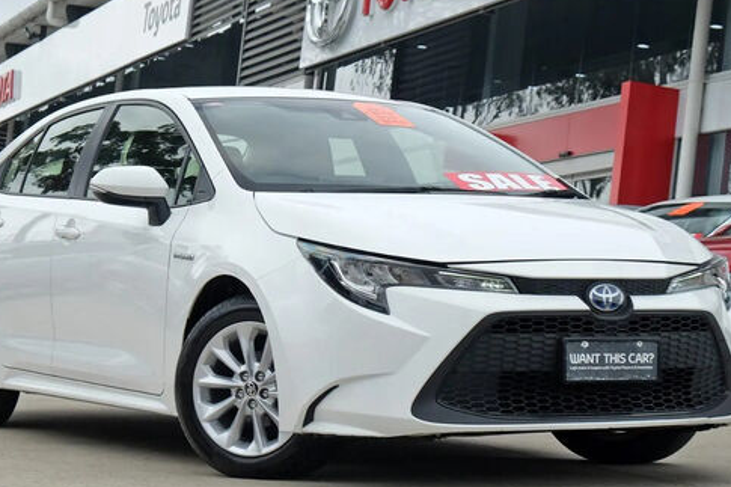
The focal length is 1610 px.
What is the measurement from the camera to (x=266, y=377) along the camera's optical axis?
5491mm

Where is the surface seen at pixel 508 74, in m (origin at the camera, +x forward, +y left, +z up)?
(24.90, -2.21, 2.60)

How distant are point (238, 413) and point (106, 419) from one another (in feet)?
8.98

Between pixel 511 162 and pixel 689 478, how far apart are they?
1.57 meters

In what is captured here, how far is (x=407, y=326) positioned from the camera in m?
5.12

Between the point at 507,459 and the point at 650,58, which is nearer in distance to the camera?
the point at 507,459

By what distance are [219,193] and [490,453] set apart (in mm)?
1664

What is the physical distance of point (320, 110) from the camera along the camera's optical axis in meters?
6.60

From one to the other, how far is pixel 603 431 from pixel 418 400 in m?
0.98

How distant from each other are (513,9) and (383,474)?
65.2ft

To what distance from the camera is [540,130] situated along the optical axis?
24.0m

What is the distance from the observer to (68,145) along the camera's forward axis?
739 centimetres

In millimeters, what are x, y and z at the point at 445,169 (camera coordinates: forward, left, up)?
(6319, -313, 289)

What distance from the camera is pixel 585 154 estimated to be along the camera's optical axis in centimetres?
2284

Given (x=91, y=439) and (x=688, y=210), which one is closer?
(x=91, y=439)

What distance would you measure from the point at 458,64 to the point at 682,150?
20.1 feet

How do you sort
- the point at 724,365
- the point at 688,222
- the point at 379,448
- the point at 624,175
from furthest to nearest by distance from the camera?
the point at 624,175 → the point at 688,222 → the point at 379,448 → the point at 724,365

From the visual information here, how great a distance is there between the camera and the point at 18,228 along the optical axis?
23.8 ft

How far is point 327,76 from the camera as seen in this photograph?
29897mm

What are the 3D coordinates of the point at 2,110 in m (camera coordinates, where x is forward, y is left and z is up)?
(50.14, 11.35, 4.15)

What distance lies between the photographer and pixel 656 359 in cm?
542

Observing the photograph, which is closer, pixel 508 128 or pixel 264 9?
pixel 508 128

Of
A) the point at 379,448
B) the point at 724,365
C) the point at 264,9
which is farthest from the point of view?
the point at 264,9
